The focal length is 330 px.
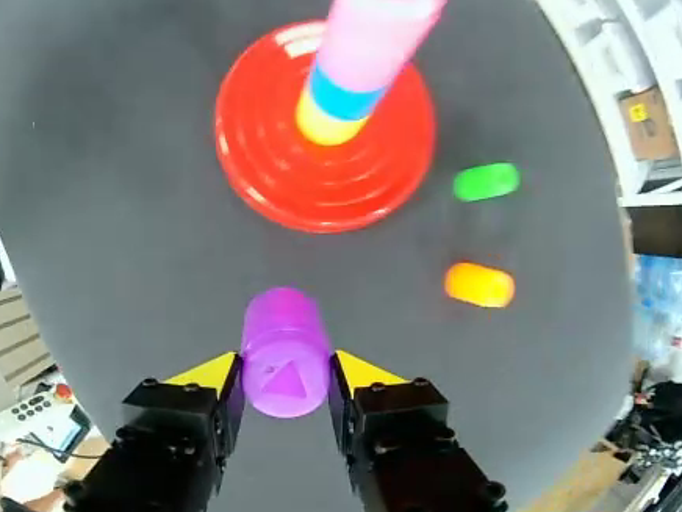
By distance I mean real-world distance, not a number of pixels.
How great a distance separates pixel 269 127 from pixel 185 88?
88mm

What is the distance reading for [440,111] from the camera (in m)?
0.27

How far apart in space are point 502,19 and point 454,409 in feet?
1.39

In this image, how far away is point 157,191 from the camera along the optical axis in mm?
230

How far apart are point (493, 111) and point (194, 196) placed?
28.4cm

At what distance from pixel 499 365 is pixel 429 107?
26.2 cm

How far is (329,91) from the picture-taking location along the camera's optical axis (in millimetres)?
149

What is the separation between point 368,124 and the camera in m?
0.23

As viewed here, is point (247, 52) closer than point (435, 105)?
Yes

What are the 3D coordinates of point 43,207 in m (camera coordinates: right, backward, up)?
(-0.269, -0.208, 0.041)

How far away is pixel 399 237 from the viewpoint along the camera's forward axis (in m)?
0.27

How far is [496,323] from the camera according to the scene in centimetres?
30.2

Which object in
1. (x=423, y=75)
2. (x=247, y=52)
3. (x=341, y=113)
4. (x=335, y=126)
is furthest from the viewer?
(x=423, y=75)

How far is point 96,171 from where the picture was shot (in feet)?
0.71

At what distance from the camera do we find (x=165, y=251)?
0.778 feet

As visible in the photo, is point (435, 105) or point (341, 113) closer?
point (341, 113)

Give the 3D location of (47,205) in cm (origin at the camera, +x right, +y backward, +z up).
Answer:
(-26.2, -20.9, 4.2)

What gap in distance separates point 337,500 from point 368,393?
313mm

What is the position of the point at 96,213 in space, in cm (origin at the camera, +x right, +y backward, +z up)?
(-20.4, -22.1, 3.4)

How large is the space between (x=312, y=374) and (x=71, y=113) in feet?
0.99

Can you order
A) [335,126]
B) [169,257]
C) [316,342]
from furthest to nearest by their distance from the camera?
[169,257] → [335,126] → [316,342]

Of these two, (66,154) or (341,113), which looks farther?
(66,154)

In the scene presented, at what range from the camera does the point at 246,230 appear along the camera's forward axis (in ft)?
0.81
